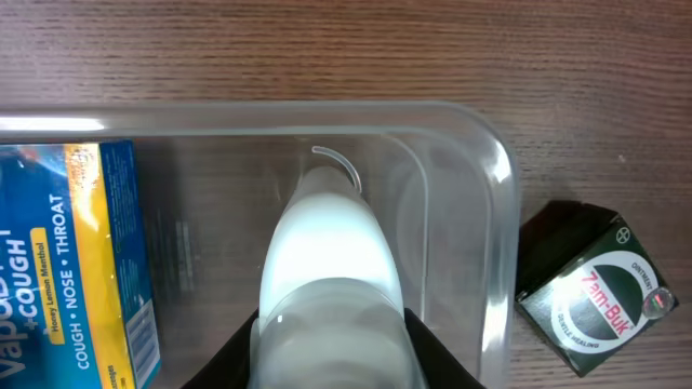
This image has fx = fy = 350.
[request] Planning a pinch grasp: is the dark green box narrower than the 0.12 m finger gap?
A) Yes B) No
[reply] A)
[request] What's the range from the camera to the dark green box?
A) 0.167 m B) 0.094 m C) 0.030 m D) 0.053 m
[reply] A)
